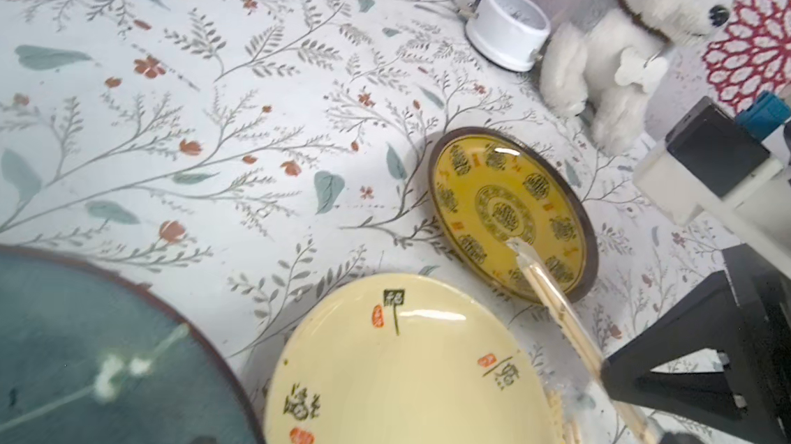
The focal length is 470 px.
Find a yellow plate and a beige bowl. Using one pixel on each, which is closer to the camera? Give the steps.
Yellow plate: at (500, 192), depth ≈ 36.7 cm
Beige bowl: at (412, 442), depth ≈ 21.9 cm
Comparison: 21.9 < 36.7
Closer: beige bowl
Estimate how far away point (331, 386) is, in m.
0.21
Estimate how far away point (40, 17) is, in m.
0.26
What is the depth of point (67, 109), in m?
0.24
